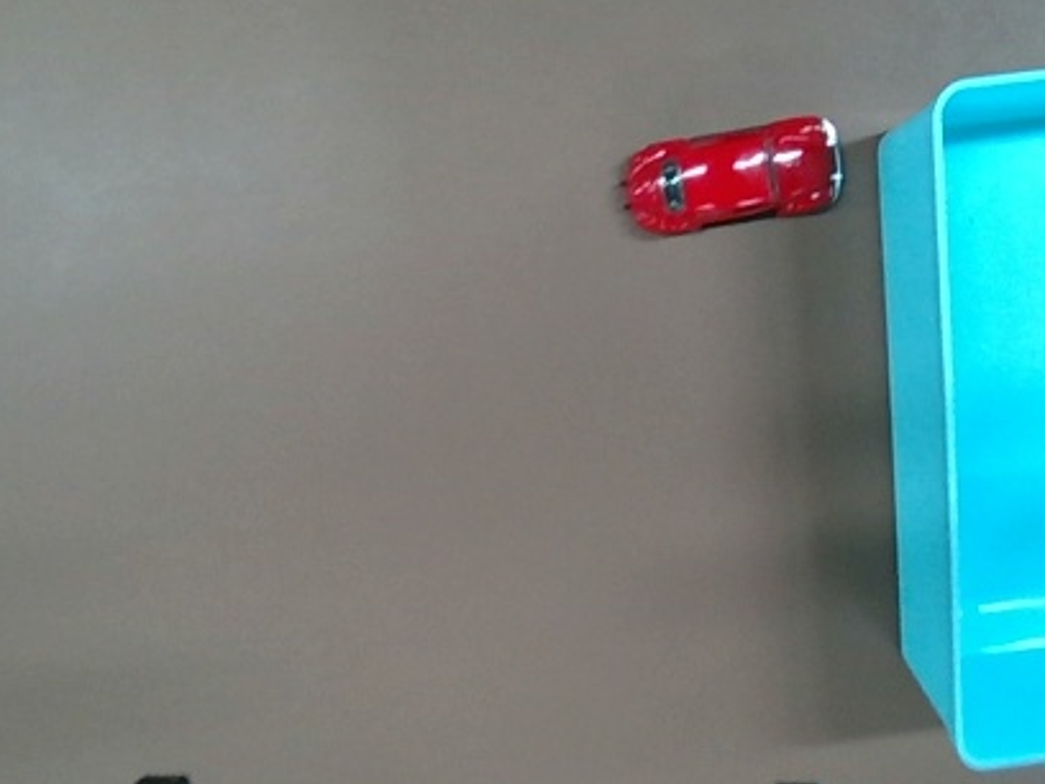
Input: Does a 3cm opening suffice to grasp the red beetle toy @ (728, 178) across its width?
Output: no
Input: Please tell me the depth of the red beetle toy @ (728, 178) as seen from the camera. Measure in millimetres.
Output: roughly 477mm
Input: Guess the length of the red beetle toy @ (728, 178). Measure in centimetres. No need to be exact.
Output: roughly 11cm
